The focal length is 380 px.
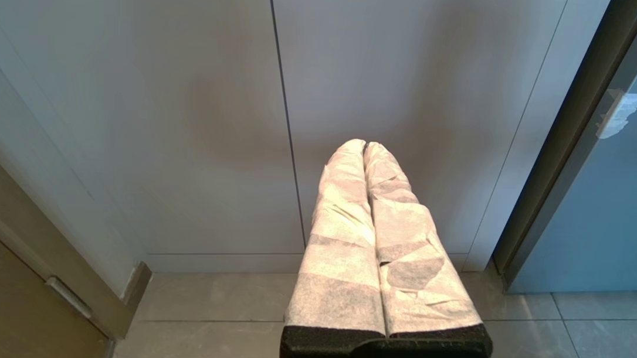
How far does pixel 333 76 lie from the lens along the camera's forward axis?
675 mm

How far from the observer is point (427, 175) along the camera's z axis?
85.0 centimetres

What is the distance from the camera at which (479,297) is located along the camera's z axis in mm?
1085

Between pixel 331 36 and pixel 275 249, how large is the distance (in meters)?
0.63

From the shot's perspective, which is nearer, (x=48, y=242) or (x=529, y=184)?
(x=48, y=242)

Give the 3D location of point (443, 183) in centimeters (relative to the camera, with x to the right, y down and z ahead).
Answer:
(27.8, 0.9, 86.9)

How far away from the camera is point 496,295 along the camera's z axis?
42.92 inches

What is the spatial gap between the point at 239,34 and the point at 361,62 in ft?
0.68

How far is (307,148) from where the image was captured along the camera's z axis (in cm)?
79.9

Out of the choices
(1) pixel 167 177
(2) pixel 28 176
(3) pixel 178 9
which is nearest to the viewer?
(3) pixel 178 9

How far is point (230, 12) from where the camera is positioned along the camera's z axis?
59.4 cm

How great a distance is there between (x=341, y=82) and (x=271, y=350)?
0.70 meters

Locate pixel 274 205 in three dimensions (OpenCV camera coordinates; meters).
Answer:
(-0.109, 0.062, 0.930)

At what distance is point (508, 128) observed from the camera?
0.76 meters

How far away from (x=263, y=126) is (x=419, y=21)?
0.34 m

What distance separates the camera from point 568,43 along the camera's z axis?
0.63m

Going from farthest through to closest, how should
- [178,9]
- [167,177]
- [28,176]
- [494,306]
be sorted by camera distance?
1. [494,306]
2. [167,177]
3. [28,176]
4. [178,9]

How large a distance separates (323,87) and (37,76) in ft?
1.60

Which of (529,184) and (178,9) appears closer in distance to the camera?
(178,9)

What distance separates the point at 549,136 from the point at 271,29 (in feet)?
2.02

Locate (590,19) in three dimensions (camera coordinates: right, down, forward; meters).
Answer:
(0.431, -0.254, 0.599)

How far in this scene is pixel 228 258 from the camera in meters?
1.10

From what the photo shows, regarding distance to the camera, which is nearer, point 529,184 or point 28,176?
point 28,176
